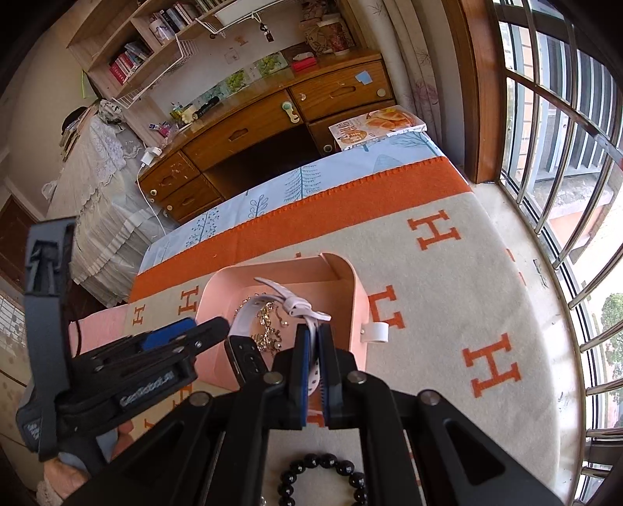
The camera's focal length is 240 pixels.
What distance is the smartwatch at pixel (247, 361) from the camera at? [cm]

13.0 centimetres

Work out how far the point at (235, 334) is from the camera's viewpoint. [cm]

14.5 centimetres

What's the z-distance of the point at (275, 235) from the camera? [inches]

12.5 inches

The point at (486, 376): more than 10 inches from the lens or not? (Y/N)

N

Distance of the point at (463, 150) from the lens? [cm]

60.4 centimetres

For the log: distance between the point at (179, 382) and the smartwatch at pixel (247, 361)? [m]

0.044 metres

